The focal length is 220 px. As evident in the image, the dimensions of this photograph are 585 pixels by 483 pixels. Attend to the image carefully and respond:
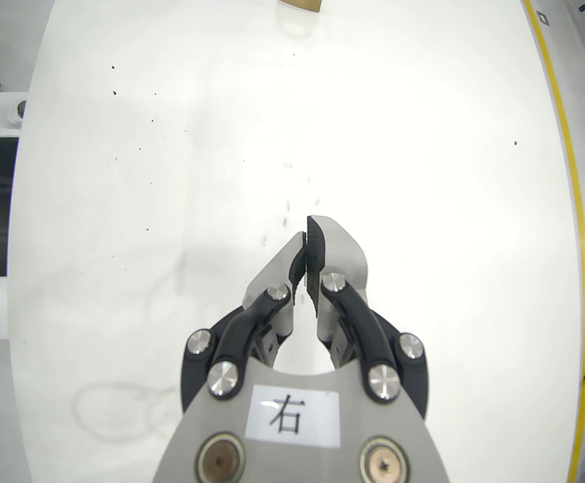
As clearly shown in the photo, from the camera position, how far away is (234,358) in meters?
0.064

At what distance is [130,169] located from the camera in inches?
6.73

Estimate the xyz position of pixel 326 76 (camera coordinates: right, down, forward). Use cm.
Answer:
(3.0, -14.4, 20.0)

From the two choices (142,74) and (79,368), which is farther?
(142,74)

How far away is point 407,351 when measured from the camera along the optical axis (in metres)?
0.067

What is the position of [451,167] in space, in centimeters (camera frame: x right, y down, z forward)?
(15.1, -6.1, 20.6)

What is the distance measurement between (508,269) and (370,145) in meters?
0.182

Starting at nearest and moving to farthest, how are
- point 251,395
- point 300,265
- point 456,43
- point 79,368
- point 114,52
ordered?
point 251,395 → point 300,265 → point 79,368 → point 114,52 → point 456,43

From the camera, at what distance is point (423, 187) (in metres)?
0.199

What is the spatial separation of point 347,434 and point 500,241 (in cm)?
24.9

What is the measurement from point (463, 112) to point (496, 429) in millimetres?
316

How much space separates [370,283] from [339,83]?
18.3cm

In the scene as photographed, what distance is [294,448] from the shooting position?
0.151 ft

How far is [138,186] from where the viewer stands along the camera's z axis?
0.558ft

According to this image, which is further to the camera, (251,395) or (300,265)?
(300,265)

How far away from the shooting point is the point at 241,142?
0.183 meters

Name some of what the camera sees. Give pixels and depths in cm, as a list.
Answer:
- tabletop (138,150): 17.3 cm

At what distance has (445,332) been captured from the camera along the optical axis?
187 mm
